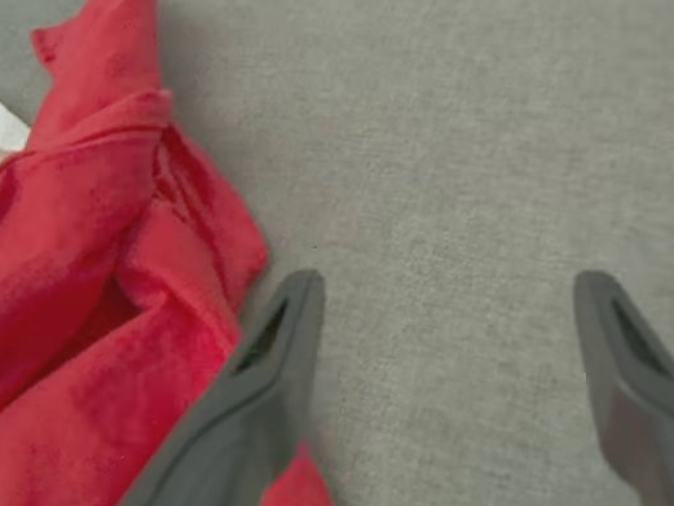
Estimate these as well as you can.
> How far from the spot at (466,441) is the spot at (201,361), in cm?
7.4
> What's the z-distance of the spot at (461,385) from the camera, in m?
0.173
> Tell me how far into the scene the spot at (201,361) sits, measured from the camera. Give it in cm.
17.5
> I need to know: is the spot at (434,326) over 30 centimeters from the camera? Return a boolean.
False
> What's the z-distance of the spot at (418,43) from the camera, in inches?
9.7
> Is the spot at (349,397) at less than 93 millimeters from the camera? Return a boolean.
False
